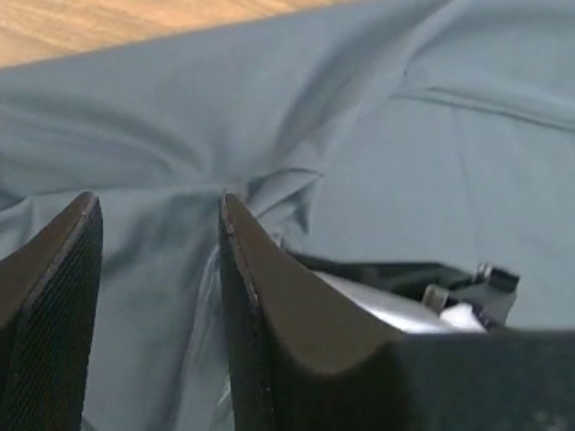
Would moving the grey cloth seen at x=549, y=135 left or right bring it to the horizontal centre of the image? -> left
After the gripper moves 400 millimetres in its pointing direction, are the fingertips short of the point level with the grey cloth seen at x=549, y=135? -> no
